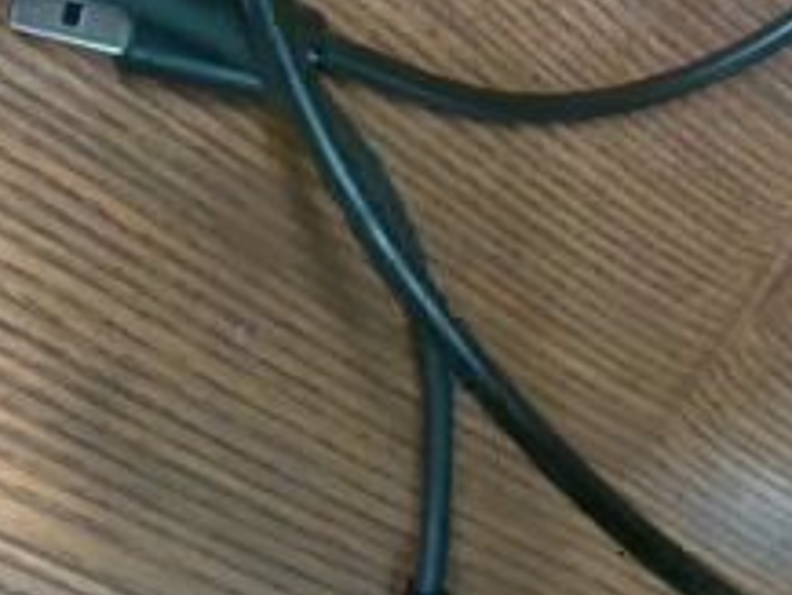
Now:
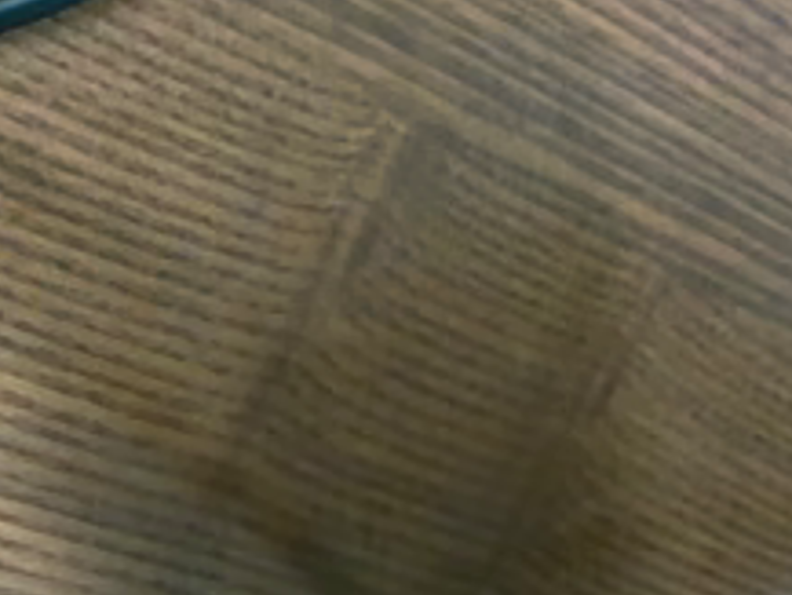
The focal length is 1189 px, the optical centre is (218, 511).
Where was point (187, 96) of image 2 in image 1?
[701, 167]
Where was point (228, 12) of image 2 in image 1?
[737, 114]
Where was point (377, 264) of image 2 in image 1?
[785, 295]
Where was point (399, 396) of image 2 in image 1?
[776, 389]
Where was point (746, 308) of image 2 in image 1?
out of view
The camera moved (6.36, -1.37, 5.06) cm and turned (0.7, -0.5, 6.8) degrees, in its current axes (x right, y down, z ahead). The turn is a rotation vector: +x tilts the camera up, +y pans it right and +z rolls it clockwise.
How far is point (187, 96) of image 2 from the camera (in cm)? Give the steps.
In image 1: (701, 167)
Lens distortion: small
Corrected for the turn = (701, 167) rotated by (-0.7, 0.5, -6.8) degrees = (668, 126)
Disparity in x = 668 − 187 = 481 px
Pixels from centre = 668 − 218 = 450 px
Depth = (focal length × move right − pixels from centre × move ahead) / disparity = (1189 × 6.36 − 450 × 5.06) / 481 = (7562.04 − 2277) / 481 = 5285.04 / 481 = 11.0 cm
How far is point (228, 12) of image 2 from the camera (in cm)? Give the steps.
In image 1: (737, 114)
Lens distortion: small
Corrected for the turn = (737, 114) rotated by (-0.7, 0.5, -6.8) degrees = (697, 70)
Disparity in x = 697 − 228 = 469 px
Pixels from centre = 697 − 218 = 479 px
Depth = (focal length × move right − pixels from centre × move ahead) / disparity = (1189 × 6.36 − 479 × 5.06) / 469 = (7562.04 − 2423.74) / 469 = 5138.3 / 469 = 11.0 cm
